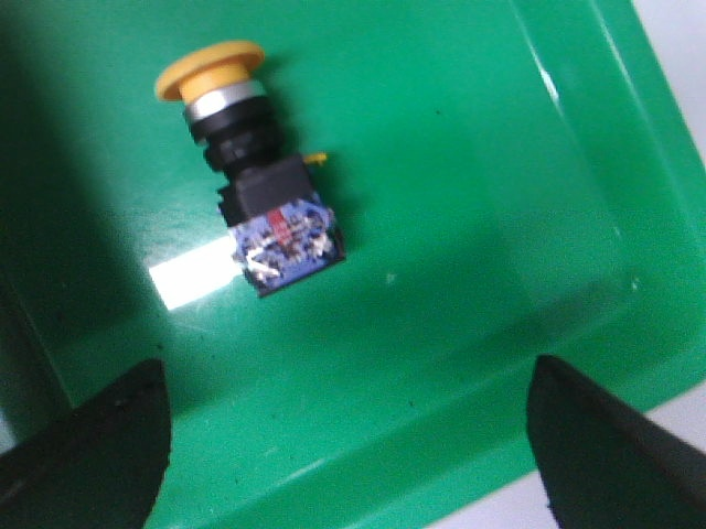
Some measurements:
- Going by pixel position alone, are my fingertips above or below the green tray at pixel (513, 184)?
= below
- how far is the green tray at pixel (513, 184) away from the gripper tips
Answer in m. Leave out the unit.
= 0.135
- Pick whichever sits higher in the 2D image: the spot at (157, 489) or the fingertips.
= the fingertips
